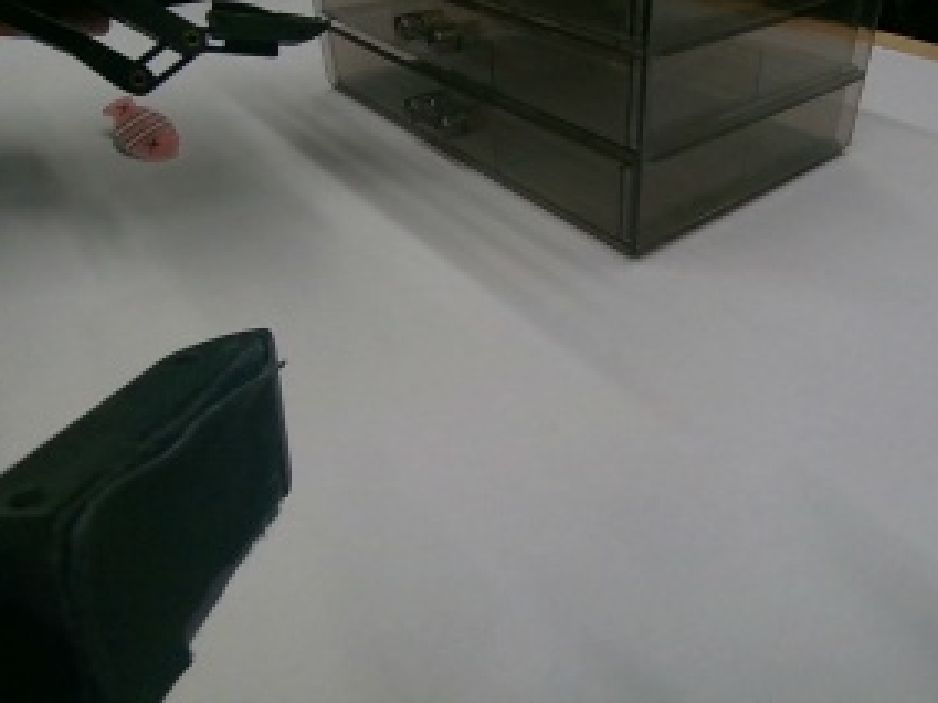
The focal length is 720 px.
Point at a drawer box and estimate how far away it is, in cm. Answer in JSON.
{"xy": [601, 54], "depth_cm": 21.9}
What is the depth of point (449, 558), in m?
0.153
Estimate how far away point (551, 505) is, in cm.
16.5
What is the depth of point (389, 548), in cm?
15.5
